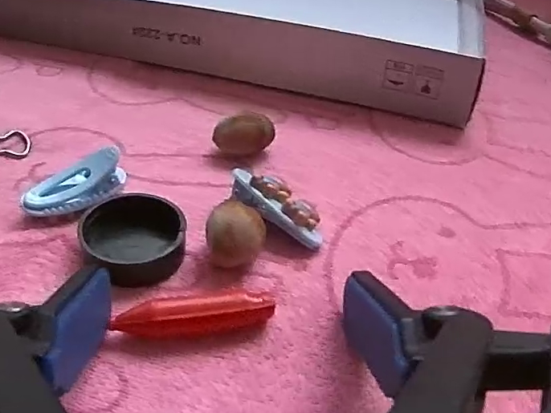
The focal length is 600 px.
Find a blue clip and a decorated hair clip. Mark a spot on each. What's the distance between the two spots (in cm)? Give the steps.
Blue clip: at (91, 180), depth ≈ 19.9 cm
Decorated hair clip: at (270, 195), depth ≈ 19.5 cm
Gap in the image plane ≈ 6.0 cm
Depth gap = 19.9 - 19.5 = 0.4 cm
Total distance = sqrt(gap in the image plane^2 + depth gap^2) = sqrt(6.0^2 + 0.4^2) = 6.0 cm
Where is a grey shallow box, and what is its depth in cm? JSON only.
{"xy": [395, 7], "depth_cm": 40.5}
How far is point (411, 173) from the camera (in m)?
0.231
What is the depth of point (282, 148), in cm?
24.2
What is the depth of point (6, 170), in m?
0.221
